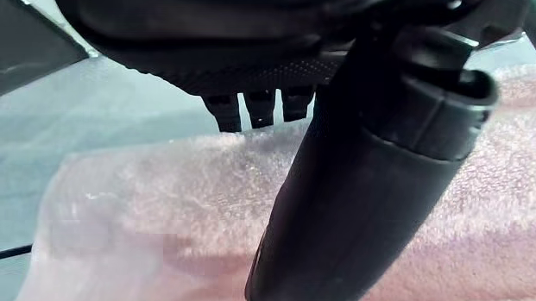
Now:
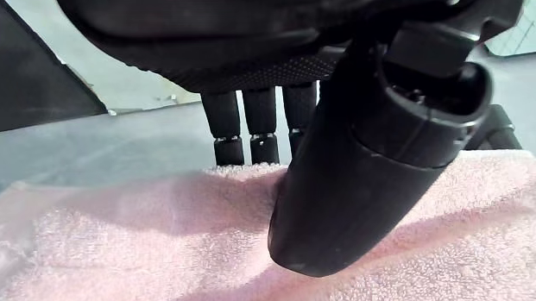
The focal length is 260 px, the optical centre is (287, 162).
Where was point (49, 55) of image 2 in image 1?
out of view
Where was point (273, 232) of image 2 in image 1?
on the gripper
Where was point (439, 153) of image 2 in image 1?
on the gripper
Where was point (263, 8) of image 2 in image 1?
on the gripper
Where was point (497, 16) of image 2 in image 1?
on the gripper
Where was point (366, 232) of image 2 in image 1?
on the gripper
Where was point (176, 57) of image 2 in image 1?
on the gripper
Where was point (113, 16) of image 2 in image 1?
on the gripper
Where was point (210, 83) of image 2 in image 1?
on the gripper
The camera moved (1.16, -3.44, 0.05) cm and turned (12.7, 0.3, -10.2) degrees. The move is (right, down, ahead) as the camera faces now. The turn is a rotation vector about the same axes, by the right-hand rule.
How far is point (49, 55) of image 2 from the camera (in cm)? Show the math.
Same point in image 1: out of view, so can't triangulate
Estimated depth ≈ 27.7 cm
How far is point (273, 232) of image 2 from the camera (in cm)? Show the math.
Same point in image 1: it moves with the camera, so can't triangulate
Estimated depth ≈ 9.2 cm
